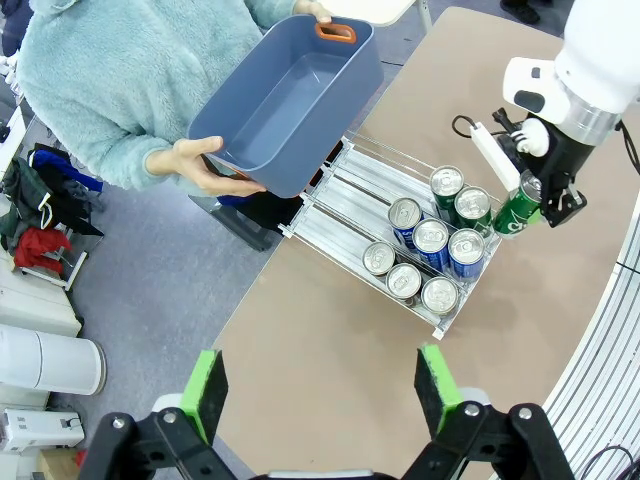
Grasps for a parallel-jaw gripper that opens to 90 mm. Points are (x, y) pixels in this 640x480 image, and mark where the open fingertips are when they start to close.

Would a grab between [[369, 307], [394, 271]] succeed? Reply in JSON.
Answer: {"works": false, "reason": "finger_hits_object"}

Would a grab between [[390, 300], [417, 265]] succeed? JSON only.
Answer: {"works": true}

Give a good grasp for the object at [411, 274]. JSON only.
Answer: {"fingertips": [[395, 306], [421, 265]]}

